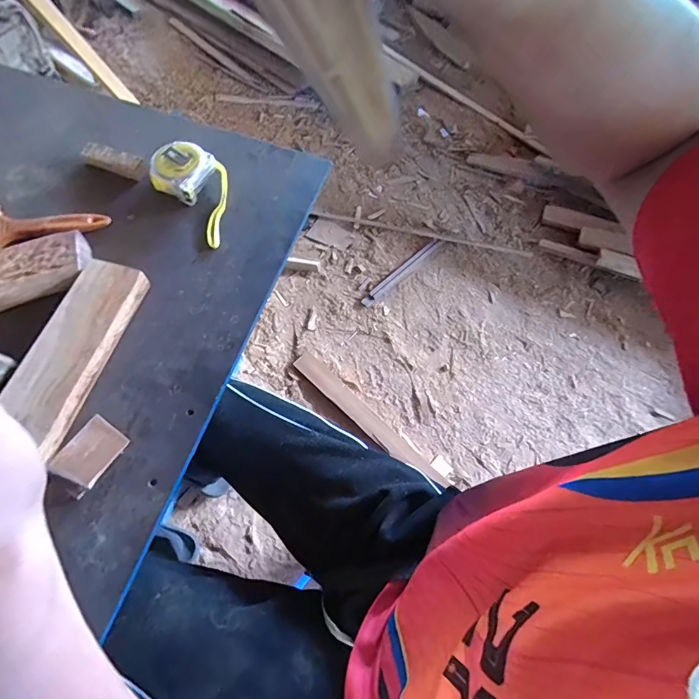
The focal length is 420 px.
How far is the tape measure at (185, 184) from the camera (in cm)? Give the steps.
Edge pixels: (150, 158), (220, 233)
Physical size ≈ 12.3 cm
Apparent size = √((220 − 150)² + (233 − 158)²) = 103 px
Depth = focal length × physical size ÷ apparent size = 420 × 12.3 ÷ 103 = 50.2 cm
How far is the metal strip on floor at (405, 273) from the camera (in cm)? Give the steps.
Edge pixels: (364, 306), (438, 240)
Physical size ≈ 33.8 cm
Apparent size = √((438 − 364)² + (306 − 240)²) = 99 px
Depth = focal length × physical size ÷ apparent size = 420 × 33.8 ÷ 99 = 143.4 cm
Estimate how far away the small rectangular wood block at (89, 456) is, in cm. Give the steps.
Edge pixels: (113, 426), (65, 480)
Physical size ≈ 6.6 cm
Apparent size = √((113 − 65)² + (480 − 426)²) = 72 px
Depth = focal length × physical size ÷ apparent size = 420 × 6.6 ÷ 72 = 38.5 cm
